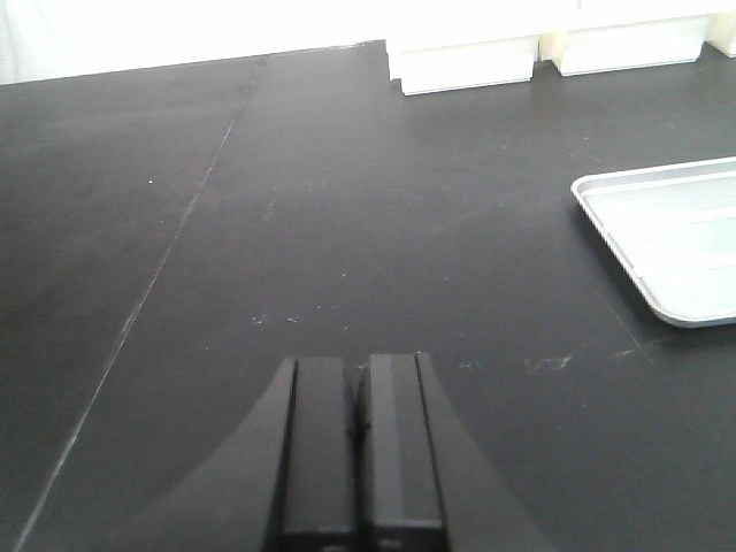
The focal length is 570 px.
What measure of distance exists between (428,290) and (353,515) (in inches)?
10.42

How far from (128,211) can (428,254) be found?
25.8cm

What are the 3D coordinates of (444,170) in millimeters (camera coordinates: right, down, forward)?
(69, -64, 450)

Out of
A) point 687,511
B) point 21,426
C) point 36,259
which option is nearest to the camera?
point 687,511

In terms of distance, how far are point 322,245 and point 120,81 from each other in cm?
53.2

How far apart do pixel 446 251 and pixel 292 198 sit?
14.2cm

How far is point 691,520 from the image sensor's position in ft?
0.697

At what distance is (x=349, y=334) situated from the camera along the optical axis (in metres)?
0.315

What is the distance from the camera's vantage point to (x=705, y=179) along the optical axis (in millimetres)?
383

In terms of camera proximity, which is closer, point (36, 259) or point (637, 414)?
point (637, 414)

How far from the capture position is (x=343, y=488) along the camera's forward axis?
0.079 metres

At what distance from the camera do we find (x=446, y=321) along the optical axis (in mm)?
313

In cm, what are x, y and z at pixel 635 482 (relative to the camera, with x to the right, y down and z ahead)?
(11.0, 9.2, 22.7)

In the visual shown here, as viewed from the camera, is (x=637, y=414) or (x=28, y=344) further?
(x=28, y=344)

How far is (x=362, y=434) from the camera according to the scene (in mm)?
90

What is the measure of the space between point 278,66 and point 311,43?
0.072 metres

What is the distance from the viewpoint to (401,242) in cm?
37.9

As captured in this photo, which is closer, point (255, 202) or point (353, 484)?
point (353, 484)

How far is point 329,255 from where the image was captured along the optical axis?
376mm

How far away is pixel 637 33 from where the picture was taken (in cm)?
53.0

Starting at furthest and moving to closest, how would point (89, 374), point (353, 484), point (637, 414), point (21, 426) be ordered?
1. point (89, 374)
2. point (21, 426)
3. point (637, 414)
4. point (353, 484)

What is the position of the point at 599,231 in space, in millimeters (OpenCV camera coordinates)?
(145, -12, 342)

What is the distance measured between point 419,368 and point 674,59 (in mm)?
574
